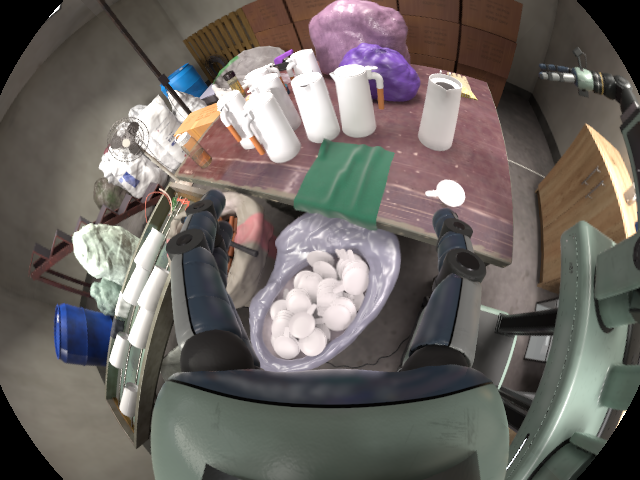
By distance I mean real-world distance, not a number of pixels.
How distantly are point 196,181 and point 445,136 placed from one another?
3.502ft

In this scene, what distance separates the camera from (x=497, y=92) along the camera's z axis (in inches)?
48.89

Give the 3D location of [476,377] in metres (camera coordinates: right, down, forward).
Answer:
(0.034, 0.030, 0.030)

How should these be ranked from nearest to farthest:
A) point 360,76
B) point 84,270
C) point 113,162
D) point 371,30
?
point 360,76
point 371,30
point 113,162
point 84,270

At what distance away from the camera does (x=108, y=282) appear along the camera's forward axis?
1.327 meters

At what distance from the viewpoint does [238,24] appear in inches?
71.07

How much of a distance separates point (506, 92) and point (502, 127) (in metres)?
1.015

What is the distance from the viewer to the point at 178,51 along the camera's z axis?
7.419 ft

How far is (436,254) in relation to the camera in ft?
3.769

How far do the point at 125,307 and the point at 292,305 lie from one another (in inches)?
51.96

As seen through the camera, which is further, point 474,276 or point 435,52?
point 435,52

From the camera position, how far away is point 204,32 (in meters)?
2.063

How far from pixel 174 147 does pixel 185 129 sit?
34.27 inches

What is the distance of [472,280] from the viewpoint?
67mm

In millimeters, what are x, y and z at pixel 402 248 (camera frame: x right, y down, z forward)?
(500, 52, 1217)

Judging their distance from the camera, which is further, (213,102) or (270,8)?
(213,102)

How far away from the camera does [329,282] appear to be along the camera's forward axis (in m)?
0.724

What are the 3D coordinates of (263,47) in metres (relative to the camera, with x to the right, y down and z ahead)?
(-0.690, -2.351, 1.760)

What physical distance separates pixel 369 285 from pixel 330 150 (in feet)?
1.584

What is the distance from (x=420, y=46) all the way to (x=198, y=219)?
243.3 cm

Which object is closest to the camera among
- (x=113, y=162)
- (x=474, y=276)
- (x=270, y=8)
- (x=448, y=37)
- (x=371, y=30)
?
(x=474, y=276)

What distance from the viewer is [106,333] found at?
1117 millimetres

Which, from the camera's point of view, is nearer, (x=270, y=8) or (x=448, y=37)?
(x=448, y=37)
